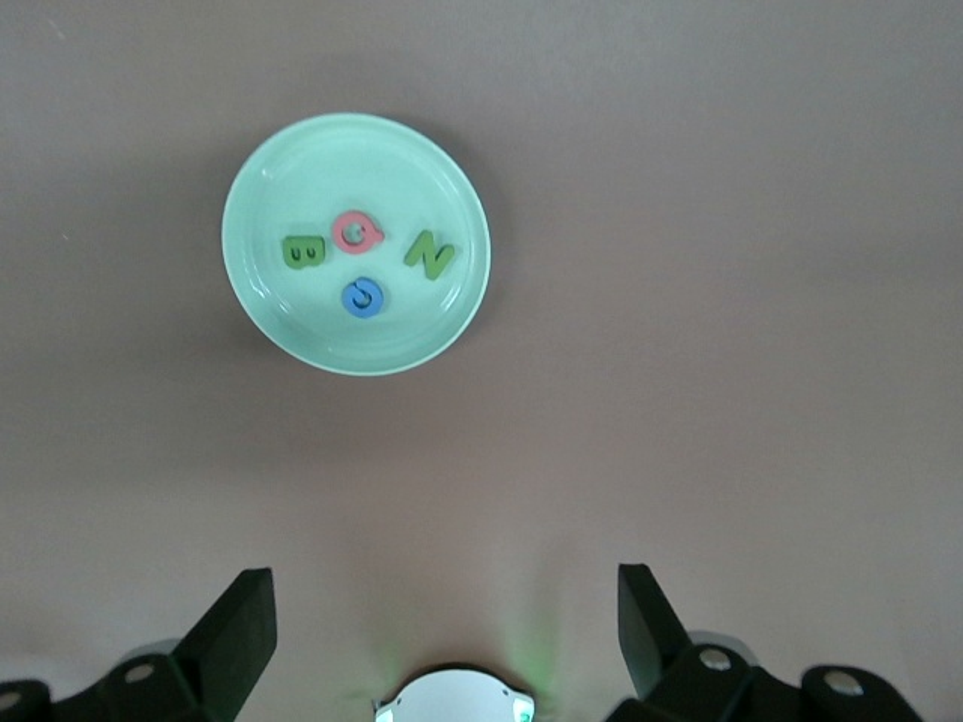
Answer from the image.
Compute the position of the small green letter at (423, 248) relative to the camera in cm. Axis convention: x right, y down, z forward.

[-4.7, -8.9, 45.2]

